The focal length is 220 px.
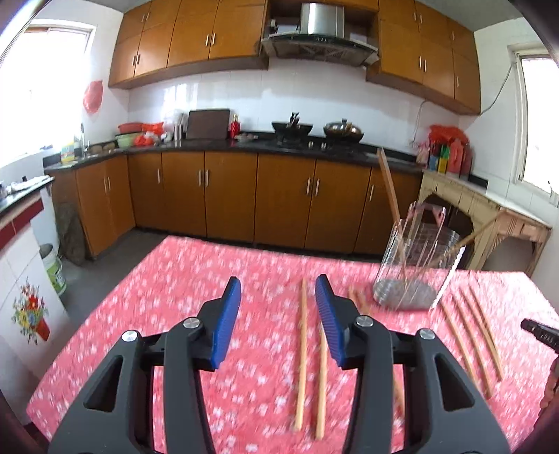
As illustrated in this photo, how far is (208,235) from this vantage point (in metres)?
1.640

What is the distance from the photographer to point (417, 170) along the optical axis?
4.119 feet

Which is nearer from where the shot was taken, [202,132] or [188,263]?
[188,263]

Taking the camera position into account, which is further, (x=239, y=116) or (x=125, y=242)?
(x=239, y=116)

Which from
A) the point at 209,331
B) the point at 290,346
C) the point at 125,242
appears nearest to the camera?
the point at 209,331

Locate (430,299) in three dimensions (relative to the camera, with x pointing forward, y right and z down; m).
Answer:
(0.299, 0.269, 0.129)

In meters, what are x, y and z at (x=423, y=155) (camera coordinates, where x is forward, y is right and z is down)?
(1.604, 1.350, -0.664)

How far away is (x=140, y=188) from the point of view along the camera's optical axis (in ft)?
4.983

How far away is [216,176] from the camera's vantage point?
4.668 ft

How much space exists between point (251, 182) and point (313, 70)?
47.01 inches

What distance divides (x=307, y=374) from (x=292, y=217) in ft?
4.321

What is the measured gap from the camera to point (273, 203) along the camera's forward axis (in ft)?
4.834

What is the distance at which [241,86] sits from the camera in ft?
5.379

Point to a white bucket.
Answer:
(54, 269)

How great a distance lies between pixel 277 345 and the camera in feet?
0.817

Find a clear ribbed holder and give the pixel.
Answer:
(416, 265)

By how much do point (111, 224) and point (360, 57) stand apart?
237.7 centimetres

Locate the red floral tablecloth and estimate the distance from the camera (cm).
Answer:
(175, 297), 30.2 cm

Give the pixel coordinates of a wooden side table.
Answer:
[489, 206]

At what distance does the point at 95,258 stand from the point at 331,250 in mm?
1837

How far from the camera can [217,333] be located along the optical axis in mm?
72
